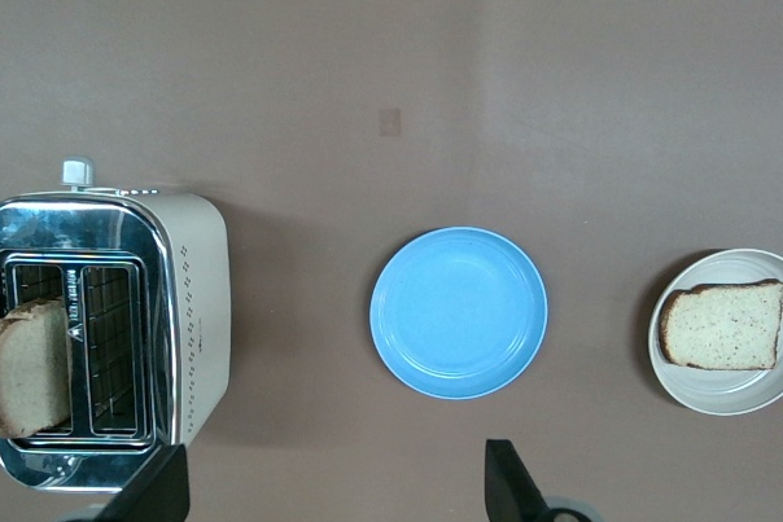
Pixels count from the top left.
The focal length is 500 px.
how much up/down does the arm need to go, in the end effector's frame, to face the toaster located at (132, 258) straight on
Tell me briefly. Nudge it 4.7 centimetres up.
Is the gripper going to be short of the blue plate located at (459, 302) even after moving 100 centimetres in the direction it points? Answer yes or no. no
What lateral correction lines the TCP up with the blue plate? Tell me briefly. Roughly 10.9 centimetres to the right for the blue plate.
